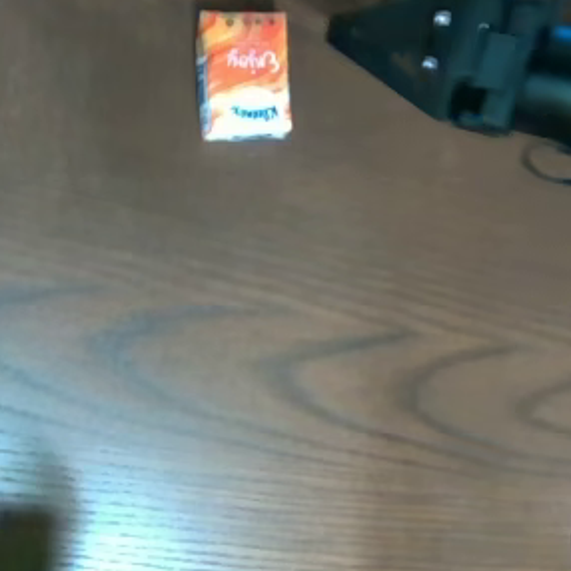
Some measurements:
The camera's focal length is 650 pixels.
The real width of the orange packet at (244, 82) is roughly 0.053m.
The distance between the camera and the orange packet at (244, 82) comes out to 0.389m.
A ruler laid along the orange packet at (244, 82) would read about 0.076m.
